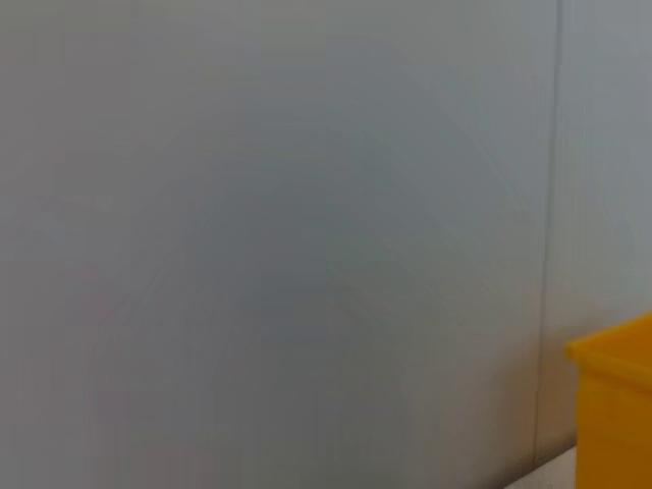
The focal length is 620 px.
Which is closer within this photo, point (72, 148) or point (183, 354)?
point (72, 148)

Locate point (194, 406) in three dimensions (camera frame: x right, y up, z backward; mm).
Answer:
(-61, -78, -305)

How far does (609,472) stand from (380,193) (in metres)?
0.24

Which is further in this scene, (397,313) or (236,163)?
(397,313)

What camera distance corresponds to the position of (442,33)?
0.37m

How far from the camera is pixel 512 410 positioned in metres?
0.47

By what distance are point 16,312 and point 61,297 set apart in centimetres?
1.7

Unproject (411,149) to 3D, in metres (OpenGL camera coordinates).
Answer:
(0.054, 0.058, -0.366)

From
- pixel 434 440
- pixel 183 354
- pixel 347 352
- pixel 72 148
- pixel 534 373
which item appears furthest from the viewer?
pixel 534 373

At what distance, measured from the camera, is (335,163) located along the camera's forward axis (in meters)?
0.33

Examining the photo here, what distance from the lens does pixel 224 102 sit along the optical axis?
291 mm

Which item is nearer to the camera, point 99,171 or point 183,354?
point 99,171

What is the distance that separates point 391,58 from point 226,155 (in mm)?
117

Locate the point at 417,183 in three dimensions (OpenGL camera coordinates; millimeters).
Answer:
(59, 38, -373)

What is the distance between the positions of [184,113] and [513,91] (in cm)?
23.6

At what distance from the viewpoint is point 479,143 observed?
402mm

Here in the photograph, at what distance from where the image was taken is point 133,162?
269mm

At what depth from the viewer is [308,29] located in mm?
312

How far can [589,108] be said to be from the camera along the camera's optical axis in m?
0.47

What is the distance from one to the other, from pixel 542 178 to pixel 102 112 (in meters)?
0.31

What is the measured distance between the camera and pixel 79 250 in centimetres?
26.1

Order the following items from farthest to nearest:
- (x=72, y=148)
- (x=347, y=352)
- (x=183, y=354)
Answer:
(x=347, y=352) → (x=183, y=354) → (x=72, y=148)

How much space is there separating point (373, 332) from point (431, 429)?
0.309 feet
